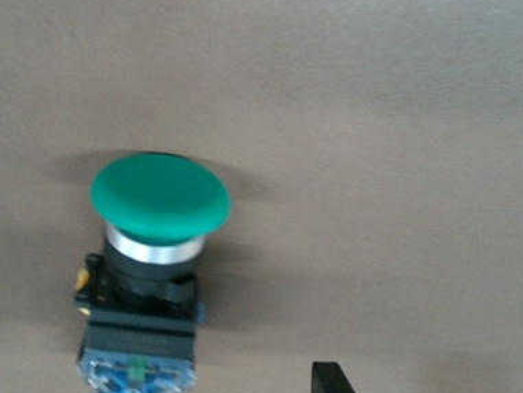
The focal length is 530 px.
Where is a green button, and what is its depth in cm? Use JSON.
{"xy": [161, 197], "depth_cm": 14.3}
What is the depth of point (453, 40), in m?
0.148
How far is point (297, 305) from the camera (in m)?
0.186
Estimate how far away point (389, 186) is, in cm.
16.7
